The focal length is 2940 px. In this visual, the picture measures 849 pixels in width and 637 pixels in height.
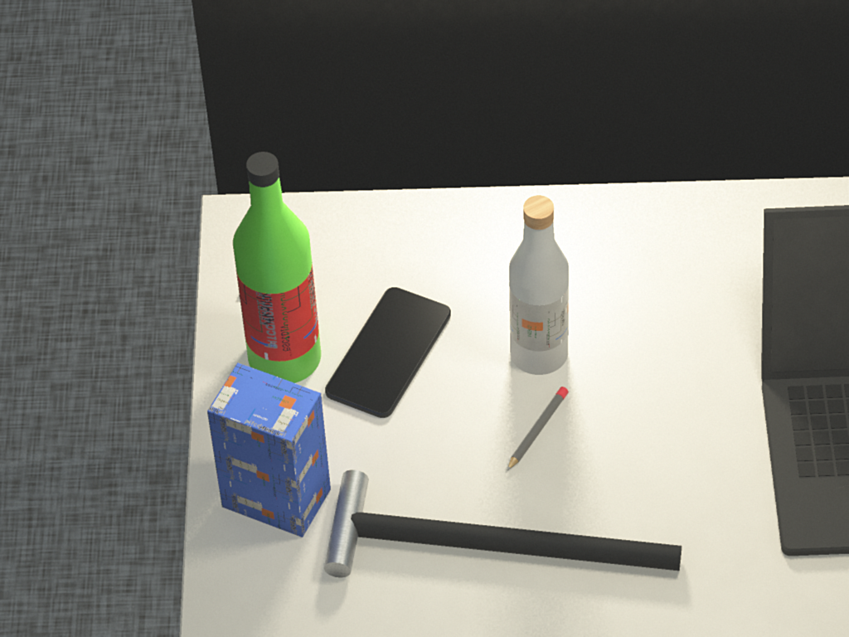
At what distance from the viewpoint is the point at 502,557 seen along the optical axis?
287.5 centimetres

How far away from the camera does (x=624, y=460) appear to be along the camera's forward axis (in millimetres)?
2942

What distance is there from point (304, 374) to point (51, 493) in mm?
954

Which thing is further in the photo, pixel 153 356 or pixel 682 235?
pixel 153 356

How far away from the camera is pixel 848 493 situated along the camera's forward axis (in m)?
2.89

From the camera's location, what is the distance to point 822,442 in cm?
293.1

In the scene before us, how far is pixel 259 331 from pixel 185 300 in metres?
1.13

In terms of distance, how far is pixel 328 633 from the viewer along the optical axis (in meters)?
2.83

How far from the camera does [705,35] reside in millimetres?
3280

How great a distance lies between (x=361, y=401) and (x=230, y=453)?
7.94 inches

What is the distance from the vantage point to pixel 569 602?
2841 millimetres

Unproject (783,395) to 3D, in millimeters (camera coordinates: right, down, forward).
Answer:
(363, 77, 2970)

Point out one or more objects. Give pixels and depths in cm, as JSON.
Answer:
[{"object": "bottle", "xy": [275, 279], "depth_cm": 287.9}, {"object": "box", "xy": [269, 449], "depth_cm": 279.6}]

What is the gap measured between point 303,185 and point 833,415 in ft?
2.64

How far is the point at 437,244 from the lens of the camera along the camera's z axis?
3122 millimetres

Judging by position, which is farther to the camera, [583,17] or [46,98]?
[46,98]

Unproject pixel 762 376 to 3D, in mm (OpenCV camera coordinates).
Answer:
(342, 59, 2981)

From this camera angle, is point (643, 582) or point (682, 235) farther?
point (682, 235)
